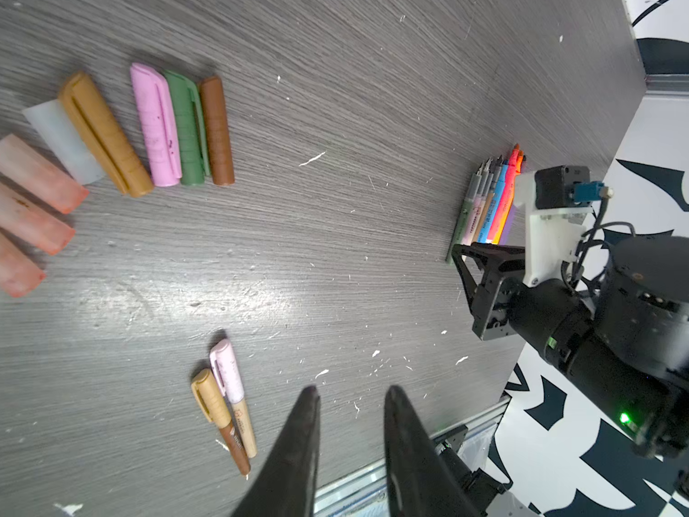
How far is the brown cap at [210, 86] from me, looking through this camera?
17.0 cm, roughly.
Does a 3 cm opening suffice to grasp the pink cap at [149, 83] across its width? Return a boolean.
True
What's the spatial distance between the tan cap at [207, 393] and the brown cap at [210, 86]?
Close to 20.7 cm.
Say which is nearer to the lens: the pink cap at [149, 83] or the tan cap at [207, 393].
Pretty sure it's the pink cap.
